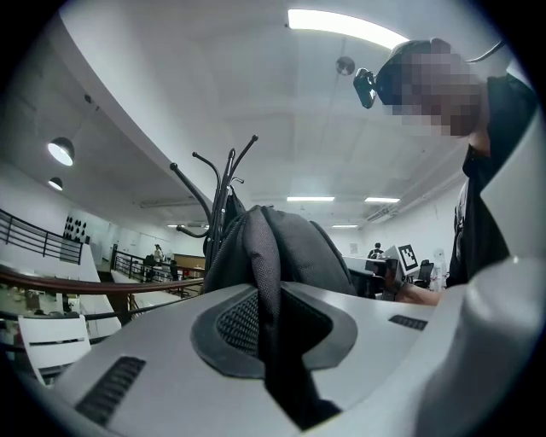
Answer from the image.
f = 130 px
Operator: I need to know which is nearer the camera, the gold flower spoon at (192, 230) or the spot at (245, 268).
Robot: This image doesn't seem to have a gold flower spoon in it.
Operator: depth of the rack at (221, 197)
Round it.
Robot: 16 inches from the camera.
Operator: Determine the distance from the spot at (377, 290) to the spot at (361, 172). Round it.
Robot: Straight line: 161 inches.
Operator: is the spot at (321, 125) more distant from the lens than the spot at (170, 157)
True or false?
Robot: true
